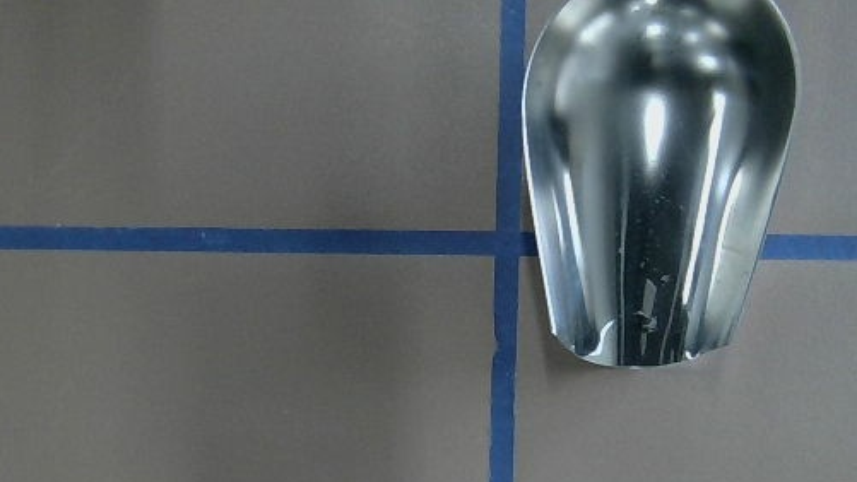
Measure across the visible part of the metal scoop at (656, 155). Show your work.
Physical size ≈ 9.3 cm
Edges: (524, 155), (786, 155)
Size in pixels = 786 − 524 = 262 px
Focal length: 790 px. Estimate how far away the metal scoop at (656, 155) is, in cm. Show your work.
Depth = focal length × physical size ÷ size in pixels = 790 × 9.3 ÷ 262 = 28.0 cm
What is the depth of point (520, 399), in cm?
32.2
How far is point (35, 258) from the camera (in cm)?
33.1
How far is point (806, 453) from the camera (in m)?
0.317
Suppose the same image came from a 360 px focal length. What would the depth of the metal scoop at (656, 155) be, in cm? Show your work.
Depth = focal length × physical size ÷ size in pixels = 360 × 9.3 ÷ 262 = 12.8 cm
